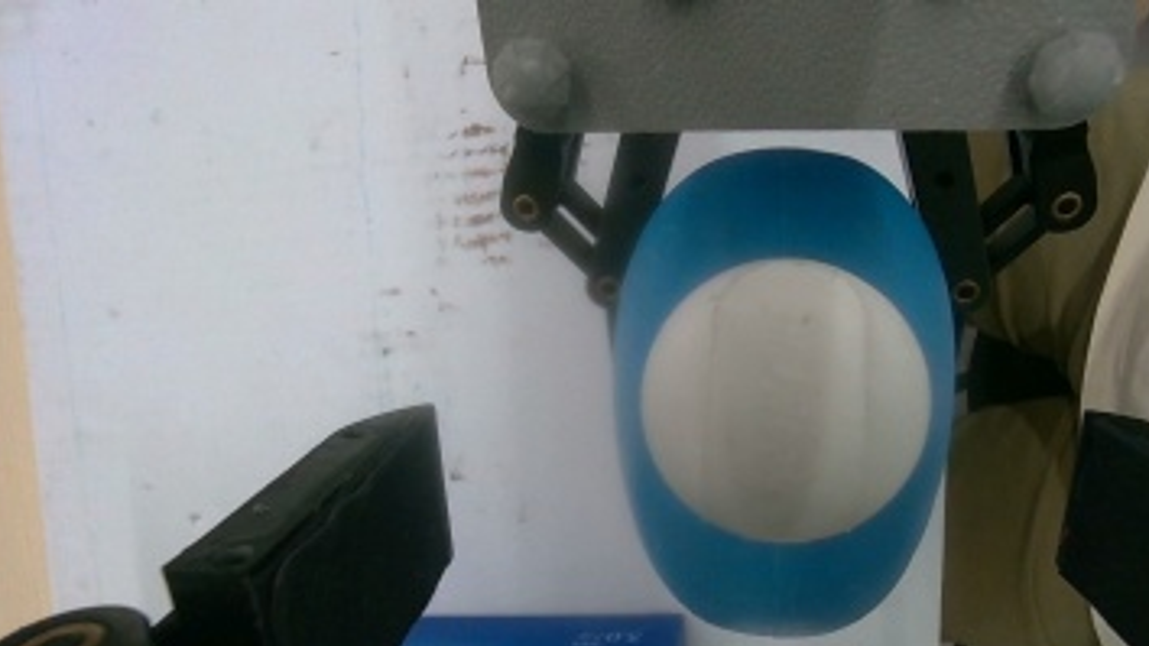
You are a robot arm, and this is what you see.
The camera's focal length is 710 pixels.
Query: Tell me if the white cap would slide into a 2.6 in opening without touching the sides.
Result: yes
